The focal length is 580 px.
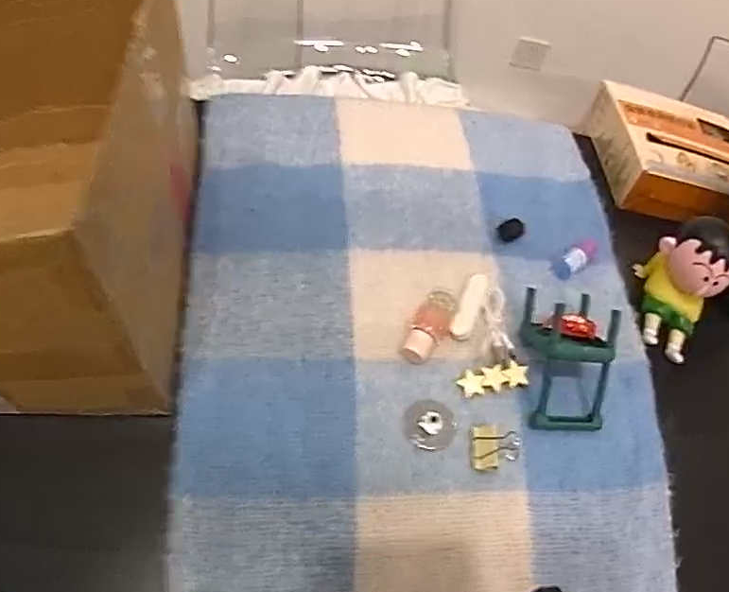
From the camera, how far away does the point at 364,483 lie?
1.242ft

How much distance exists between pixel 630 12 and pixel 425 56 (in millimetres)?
599

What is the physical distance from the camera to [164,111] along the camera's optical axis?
35.7 centimetres

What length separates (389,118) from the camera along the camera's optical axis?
567 millimetres

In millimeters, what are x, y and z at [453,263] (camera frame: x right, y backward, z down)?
(74, -483, -29)

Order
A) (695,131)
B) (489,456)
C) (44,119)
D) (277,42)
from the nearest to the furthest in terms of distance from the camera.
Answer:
1. (489,456)
2. (44,119)
3. (695,131)
4. (277,42)

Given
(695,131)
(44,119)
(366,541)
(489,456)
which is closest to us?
(366,541)

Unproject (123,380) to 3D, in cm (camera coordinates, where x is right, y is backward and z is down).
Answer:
(-14.7, -33.1, 4.9)

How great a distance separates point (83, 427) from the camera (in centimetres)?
37.5

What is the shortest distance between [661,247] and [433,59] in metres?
0.717

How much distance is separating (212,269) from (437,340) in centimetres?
18.3

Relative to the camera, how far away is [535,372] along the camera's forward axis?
442 millimetres

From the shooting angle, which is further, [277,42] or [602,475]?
[277,42]

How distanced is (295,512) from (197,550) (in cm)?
7.1

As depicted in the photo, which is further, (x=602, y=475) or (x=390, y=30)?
(x=390, y=30)

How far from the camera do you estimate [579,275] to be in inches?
19.60

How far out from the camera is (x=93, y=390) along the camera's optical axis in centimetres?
34.0

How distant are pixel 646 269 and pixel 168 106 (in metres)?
0.431

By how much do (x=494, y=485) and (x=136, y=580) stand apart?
25.7 cm

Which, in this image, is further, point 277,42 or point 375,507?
point 277,42

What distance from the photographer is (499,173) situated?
0.547m

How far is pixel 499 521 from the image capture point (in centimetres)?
37.8

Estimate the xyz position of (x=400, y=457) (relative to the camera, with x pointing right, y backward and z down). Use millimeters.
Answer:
(26, -392, 110)
